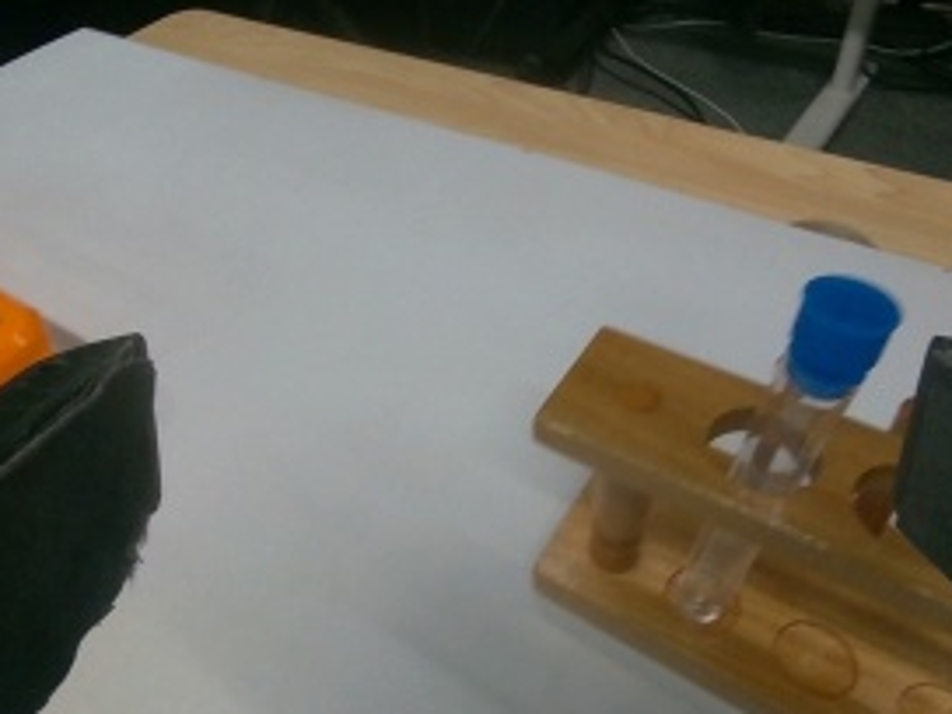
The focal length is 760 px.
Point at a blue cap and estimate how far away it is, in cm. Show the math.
Pixel: (848, 320)
Endpoints: (821, 398), (860, 282)
Span in the image = sqrt((860 - 821)**2 + (398 - 282)**2) = 122 px
Real span ~ 2.2 cm
Distance from the camera = focal length * real span / span in the image = 760 * 2.2 / 122 = 13.7 cm
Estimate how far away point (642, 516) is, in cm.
20.0
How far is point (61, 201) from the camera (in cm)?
41.5
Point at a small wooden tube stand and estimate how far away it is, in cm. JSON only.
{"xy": [852, 649], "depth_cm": 19.5}
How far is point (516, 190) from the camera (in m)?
0.38
